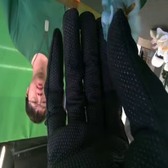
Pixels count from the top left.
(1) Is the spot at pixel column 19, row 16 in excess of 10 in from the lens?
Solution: Yep.
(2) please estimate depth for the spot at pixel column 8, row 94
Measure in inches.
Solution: 44.9 in.
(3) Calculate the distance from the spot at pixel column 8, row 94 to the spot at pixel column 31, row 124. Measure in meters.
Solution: 0.376 m.
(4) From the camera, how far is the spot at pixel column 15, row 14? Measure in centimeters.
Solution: 63.2 cm.
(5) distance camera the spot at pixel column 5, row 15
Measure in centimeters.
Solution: 61.4 cm.
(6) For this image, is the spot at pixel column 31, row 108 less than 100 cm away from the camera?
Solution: Yep.
